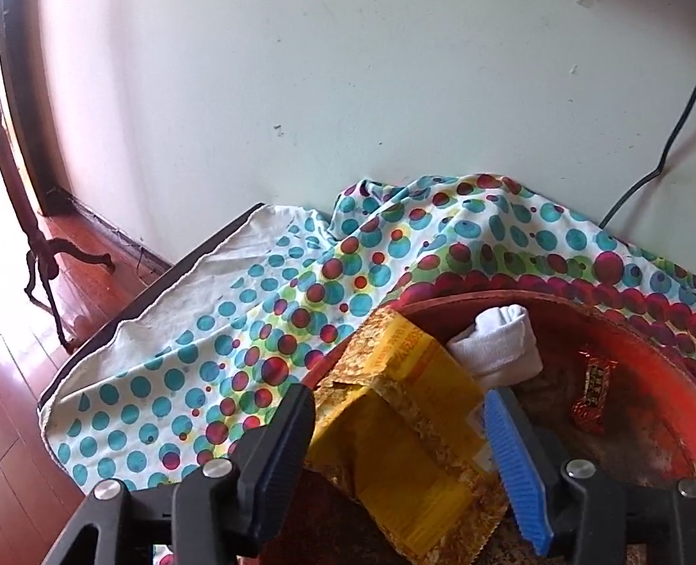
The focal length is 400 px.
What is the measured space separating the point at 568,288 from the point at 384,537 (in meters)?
0.27

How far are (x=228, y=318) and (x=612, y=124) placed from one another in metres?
0.49

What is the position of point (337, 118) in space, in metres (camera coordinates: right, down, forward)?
(-0.018, -0.220, 0.497)

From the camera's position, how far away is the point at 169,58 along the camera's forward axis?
23.64 inches

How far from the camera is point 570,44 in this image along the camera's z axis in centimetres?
28.8

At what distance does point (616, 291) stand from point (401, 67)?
0.34 m

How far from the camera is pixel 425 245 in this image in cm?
36.3

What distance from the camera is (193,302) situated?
0.49 m

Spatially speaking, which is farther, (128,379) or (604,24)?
(128,379)

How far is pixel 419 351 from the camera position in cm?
19.9

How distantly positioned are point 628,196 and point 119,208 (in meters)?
1.30

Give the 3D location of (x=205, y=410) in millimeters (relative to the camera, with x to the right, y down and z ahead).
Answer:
(-154, 133, 382)

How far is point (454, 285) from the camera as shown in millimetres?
304

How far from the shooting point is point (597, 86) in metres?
0.30

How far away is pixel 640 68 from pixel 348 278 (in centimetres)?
37.0

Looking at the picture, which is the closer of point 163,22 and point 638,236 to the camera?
point 638,236

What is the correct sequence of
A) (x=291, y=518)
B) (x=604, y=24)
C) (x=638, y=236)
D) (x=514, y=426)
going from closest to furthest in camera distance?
(x=514, y=426)
(x=291, y=518)
(x=604, y=24)
(x=638, y=236)

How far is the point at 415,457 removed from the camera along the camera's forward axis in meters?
0.18

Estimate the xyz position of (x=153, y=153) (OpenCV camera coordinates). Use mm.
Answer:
(-457, -295, 798)

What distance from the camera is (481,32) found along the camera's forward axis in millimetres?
332

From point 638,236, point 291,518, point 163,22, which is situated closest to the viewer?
point 291,518

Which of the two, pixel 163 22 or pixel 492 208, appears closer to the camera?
pixel 492 208

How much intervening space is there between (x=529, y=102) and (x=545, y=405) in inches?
12.02
